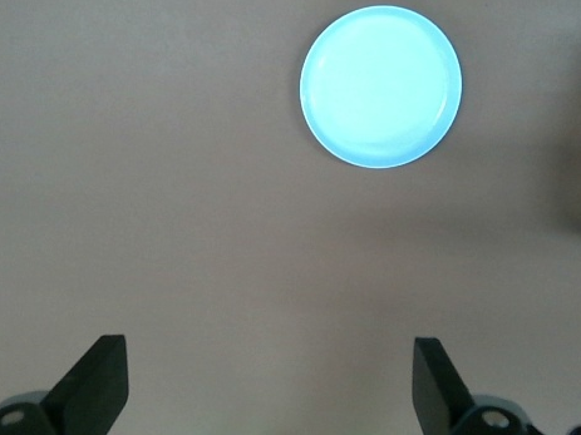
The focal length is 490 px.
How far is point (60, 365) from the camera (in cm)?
68.3
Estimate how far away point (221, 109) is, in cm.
59.5
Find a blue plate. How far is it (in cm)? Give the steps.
Location: (380, 72)
Edge pixels: (300, 87), (461, 87)
Size in the image = 461 - 300 = 161 px
Physical size ≈ 18.5 cm
Distance = focal length * physical size / size in the image = 490 * 18.5 / 161 = 56.3 cm
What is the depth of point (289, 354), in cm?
65.9
